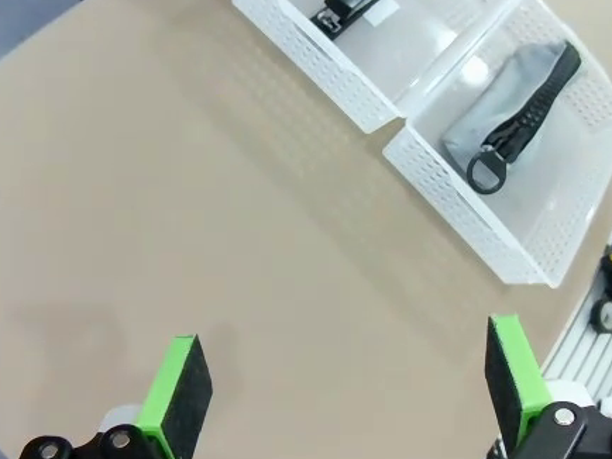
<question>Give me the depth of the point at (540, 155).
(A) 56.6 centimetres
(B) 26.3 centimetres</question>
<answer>(A) 56.6 centimetres</answer>
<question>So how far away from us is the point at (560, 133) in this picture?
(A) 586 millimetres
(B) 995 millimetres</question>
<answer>(A) 586 millimetres</answer>
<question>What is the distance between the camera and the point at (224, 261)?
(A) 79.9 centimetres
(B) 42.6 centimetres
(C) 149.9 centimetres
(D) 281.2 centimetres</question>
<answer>(B) 42.6 centimetres</answer>
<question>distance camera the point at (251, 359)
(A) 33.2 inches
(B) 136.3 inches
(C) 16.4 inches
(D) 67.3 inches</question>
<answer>(C) 16.4 inches</answer>
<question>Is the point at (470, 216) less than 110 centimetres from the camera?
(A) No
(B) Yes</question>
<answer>(B) Yes</answer>
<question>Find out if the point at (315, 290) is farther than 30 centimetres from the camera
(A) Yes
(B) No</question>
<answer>(A) Yes</answer>
